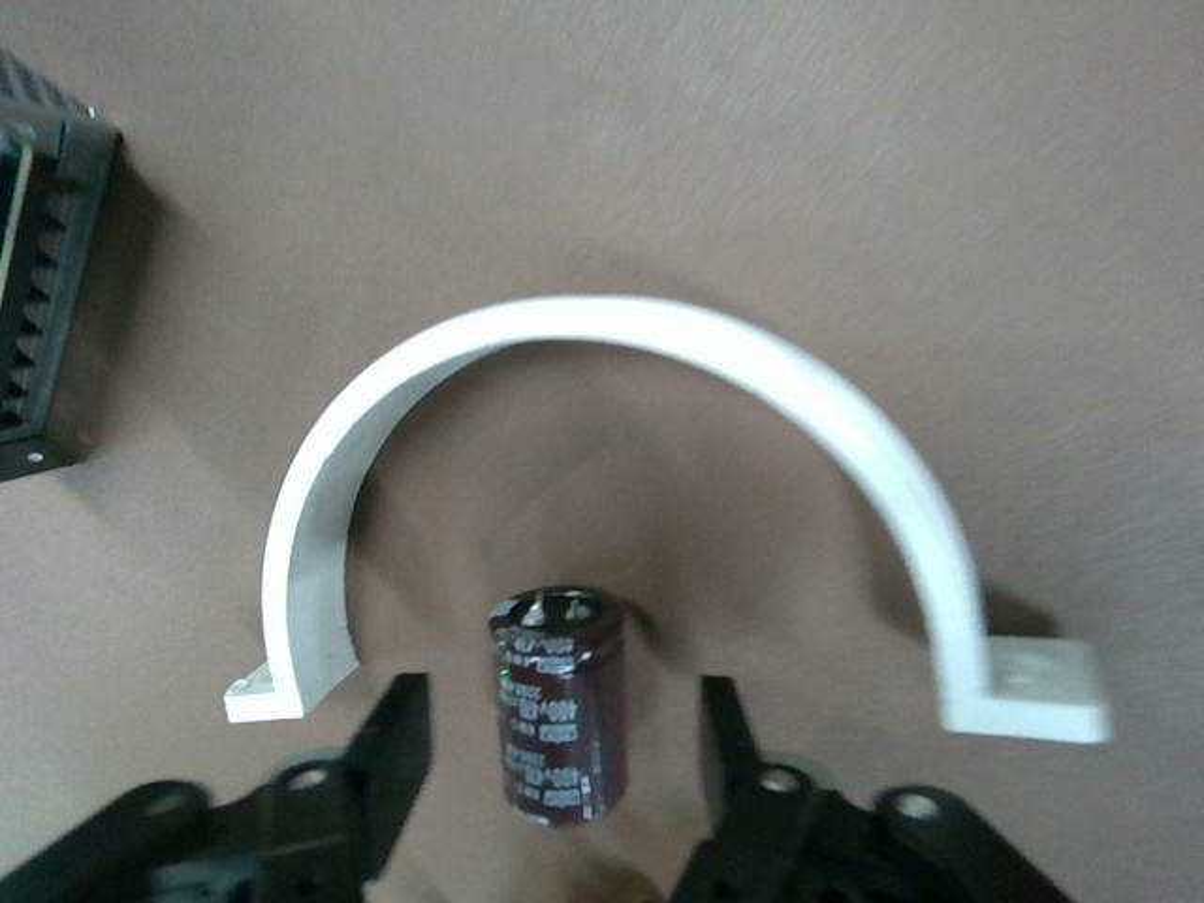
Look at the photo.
Prompt: For grasp planning: is the width of the dark capacitor at pixel (555,745) less than 2 inches? (Y/N)
Response: Y.

Prompt: vertically in the picture, does the dark capacitor at pixel (555,745) go down or up to reach the white curved clamp at pixel (621,335)?
Response: Up.

